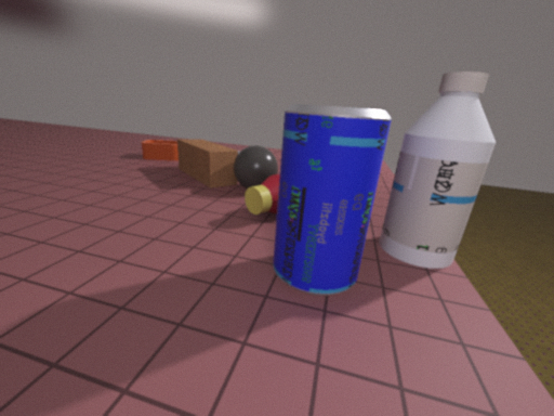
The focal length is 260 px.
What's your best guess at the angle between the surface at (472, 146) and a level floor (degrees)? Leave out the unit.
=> 89
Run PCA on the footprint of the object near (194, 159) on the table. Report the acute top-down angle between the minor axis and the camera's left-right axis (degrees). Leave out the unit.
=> 40
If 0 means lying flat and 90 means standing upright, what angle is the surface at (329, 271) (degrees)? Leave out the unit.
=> 90
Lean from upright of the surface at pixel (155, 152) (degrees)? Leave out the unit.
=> 0
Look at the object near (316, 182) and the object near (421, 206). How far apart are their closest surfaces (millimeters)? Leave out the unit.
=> 50
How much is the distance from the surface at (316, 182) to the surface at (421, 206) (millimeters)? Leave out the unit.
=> 114
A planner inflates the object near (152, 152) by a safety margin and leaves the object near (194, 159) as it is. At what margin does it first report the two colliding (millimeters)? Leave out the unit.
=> 74
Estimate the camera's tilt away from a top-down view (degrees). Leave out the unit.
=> 69
